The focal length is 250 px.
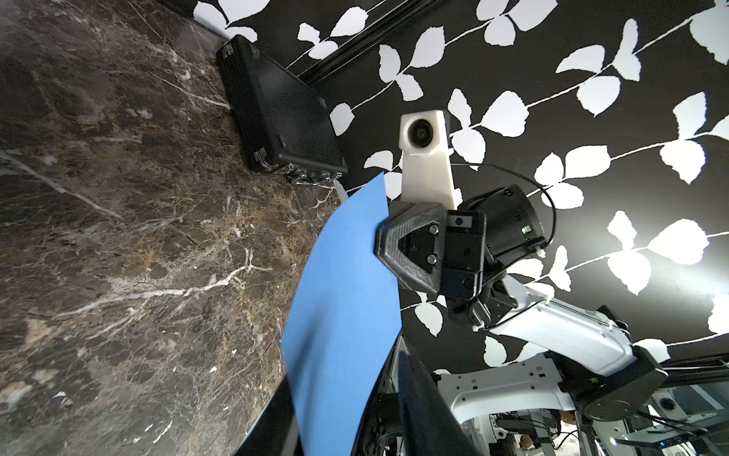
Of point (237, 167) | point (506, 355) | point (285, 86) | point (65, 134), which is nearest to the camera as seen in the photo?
point (65, 134)

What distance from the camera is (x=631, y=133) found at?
56.8 cm

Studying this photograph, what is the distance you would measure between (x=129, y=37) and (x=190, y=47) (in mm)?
99

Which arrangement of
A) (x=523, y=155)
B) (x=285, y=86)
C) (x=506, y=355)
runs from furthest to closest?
(x=506, y=355) → (x=523, y=155) → (x=285, y=86)

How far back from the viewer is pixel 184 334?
25.7 cm

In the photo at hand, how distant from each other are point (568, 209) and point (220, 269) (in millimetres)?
768

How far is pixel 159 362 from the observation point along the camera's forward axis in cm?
23.1

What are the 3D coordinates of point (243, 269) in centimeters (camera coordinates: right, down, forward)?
(-15.6, 6.1, 35.0)

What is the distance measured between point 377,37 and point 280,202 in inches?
20.63

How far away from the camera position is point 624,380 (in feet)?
0.97

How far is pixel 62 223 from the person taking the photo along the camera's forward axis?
7.98 inches

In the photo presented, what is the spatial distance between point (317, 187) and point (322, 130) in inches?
4.89

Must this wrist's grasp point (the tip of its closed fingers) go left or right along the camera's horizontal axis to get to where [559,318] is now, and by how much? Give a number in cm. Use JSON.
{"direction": "right", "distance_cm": 22.6}

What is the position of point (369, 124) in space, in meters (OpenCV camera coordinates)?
(0.035, -0.269, 0.754)

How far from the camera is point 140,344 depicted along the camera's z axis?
22.3 centimetres

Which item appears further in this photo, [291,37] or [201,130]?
[291,37]

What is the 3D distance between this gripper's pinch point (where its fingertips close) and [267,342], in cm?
29.6

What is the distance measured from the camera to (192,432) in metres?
0.24

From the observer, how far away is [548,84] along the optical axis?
1.974 ft

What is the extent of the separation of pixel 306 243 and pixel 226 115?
0.811 ft

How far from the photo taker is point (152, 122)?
0.30 metres

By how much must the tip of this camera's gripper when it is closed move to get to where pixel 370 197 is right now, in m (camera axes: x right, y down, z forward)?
(0.006, -0.062, 0.039)

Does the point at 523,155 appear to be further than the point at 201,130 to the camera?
Yes

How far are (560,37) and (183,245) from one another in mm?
832

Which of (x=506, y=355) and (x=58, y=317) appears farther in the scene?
(x=506, y=355)

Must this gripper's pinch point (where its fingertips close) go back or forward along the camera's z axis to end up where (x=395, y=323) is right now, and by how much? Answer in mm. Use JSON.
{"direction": "forward", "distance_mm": 54}

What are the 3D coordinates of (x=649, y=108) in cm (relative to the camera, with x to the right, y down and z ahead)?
(63.2, -22.8, 55.1)
